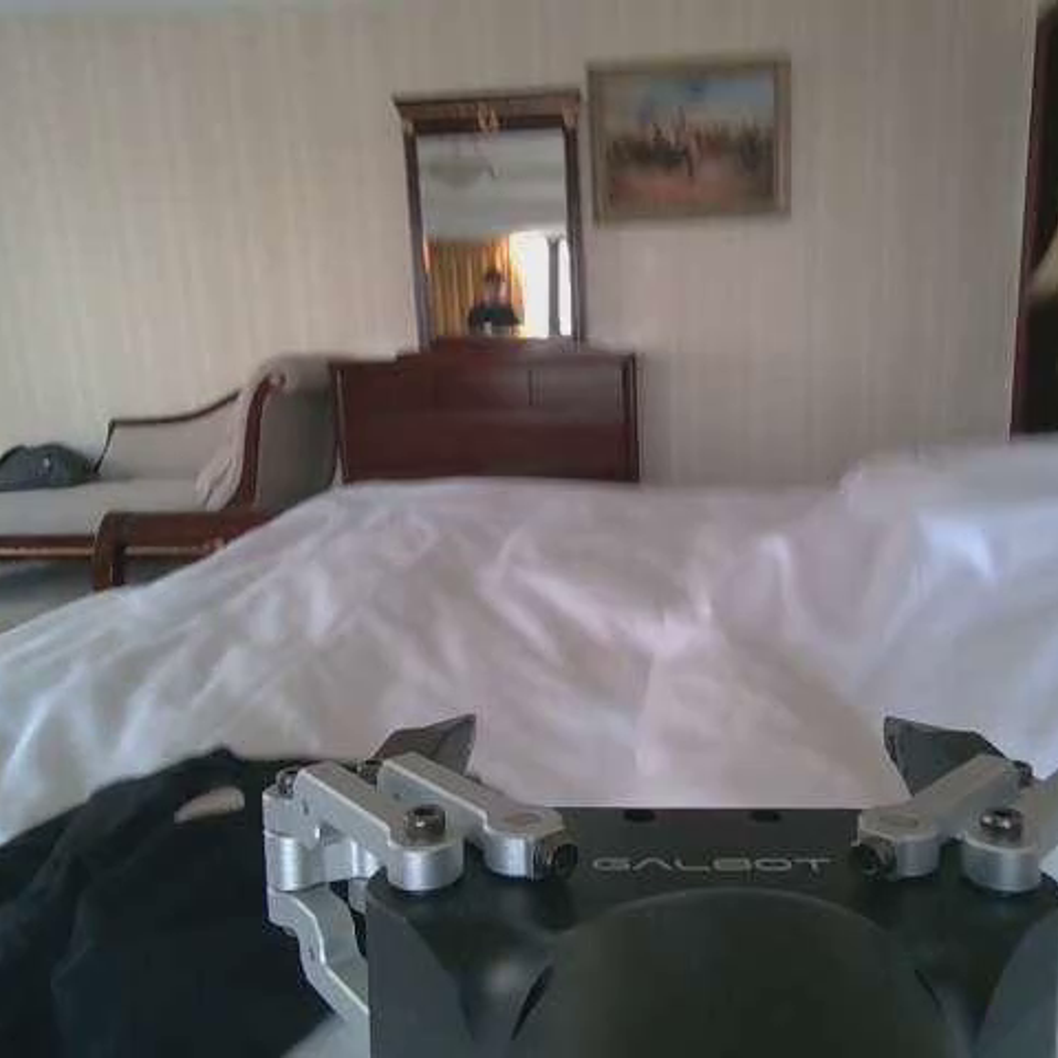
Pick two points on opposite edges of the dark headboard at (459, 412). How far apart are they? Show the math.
True size ~ 112.7 cm
Edge pixels: (338, 412), (635, 412)
Size in the image = 635 - 338 = 297 px
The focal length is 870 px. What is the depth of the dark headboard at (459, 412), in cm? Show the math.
Depth = focal length * true size / size in the image = 870 * 112.7 / 297 = 330.1 cm
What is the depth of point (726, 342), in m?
3.601
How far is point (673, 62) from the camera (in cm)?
336.8
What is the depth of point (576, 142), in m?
3.418
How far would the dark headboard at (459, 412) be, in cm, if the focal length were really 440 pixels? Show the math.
Depth = focal length * true size / size in the image = 440 * 112.7 / 297 = 167.0 cm
